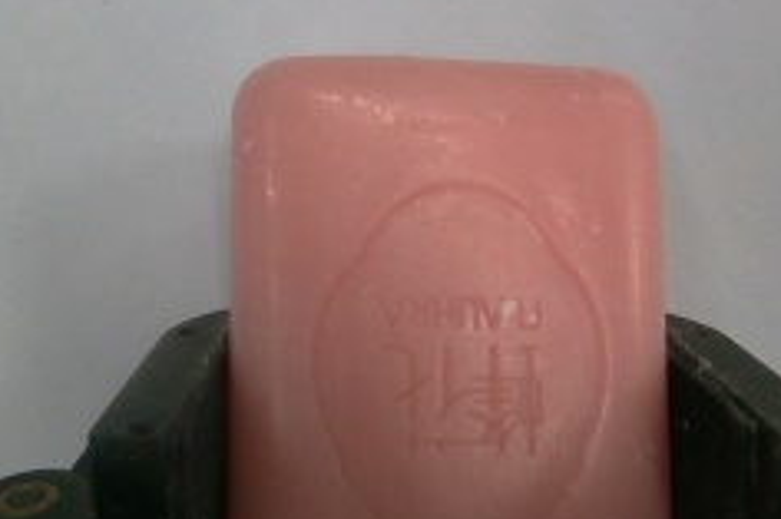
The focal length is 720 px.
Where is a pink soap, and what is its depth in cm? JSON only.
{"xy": [451, 401], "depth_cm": 7.8}
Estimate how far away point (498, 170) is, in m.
0.080
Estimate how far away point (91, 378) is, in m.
0.106
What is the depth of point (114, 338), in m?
0.107
